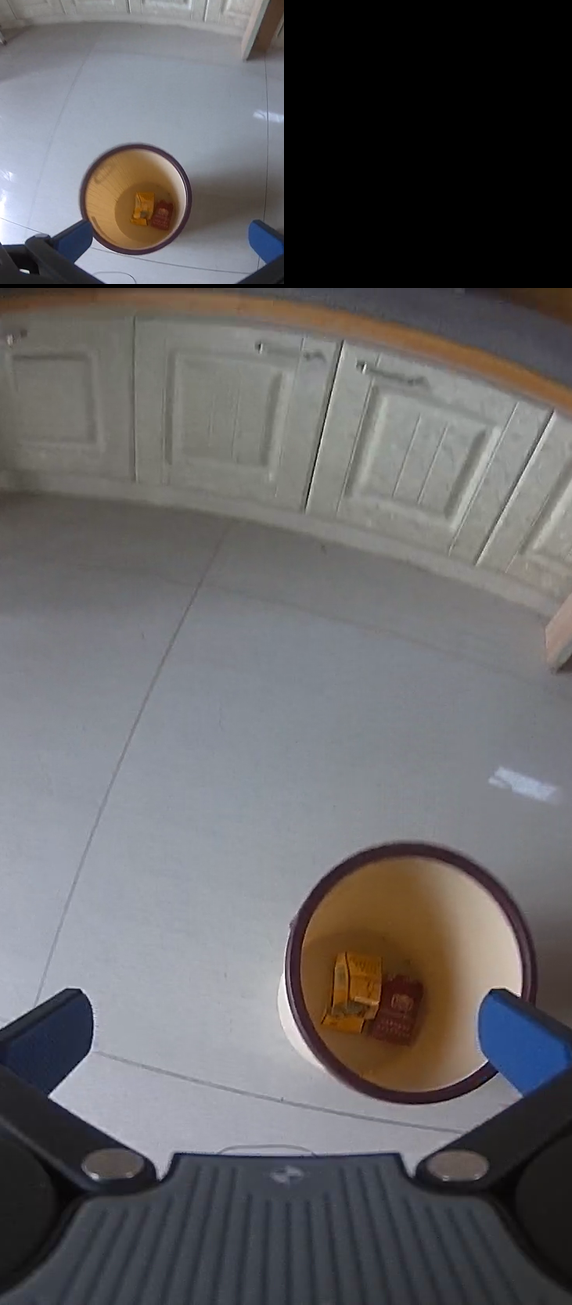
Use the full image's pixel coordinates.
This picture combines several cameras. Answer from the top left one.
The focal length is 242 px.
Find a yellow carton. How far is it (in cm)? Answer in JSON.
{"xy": [142, 204], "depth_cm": 70.6}
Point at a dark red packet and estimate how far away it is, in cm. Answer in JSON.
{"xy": [163, 214], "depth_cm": 69.5}
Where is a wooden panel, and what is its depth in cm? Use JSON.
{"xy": [265, 3], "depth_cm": 64.2}
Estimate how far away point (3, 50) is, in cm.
95.8
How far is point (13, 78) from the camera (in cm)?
88.9
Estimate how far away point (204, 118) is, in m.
0.830
